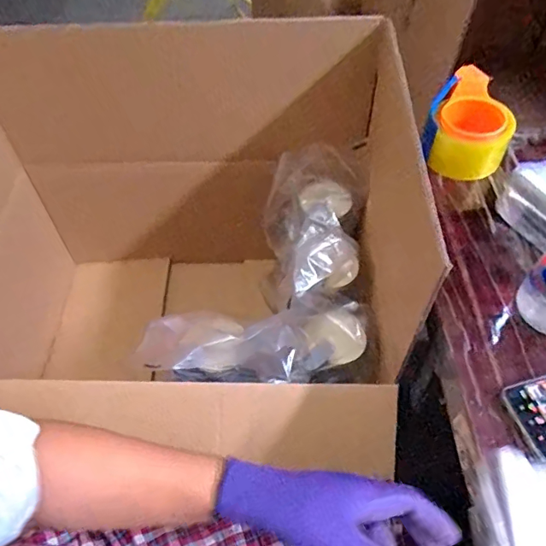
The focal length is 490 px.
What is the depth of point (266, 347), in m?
0.622
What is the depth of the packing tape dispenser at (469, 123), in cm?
63.8
